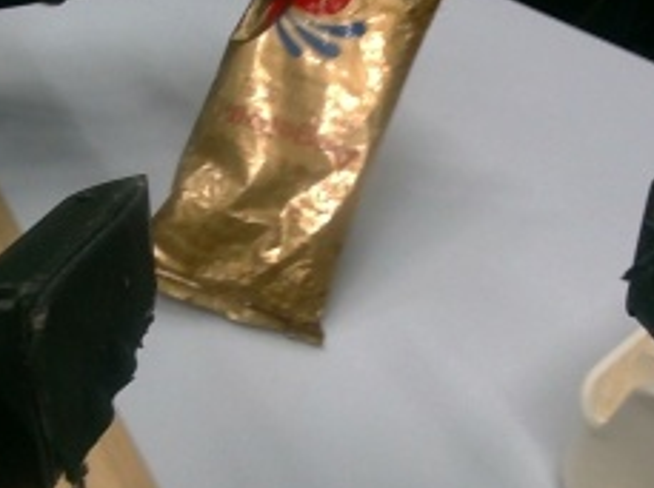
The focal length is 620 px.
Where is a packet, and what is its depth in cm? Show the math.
Position in the image: (304, 135)
Opposite edges: (207, 98), (368, 156)
Size in the image = sqrt((368 - 207)^2 + (156 - 98)^2) = 171 px
Physical size: about 8.6 cm
Depth = focal length * physical size / size in the image = 620 * 8.6 / 171 = 31.2 cm
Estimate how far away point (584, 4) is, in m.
1.625
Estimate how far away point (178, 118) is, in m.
0.420
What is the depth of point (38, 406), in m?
0.064
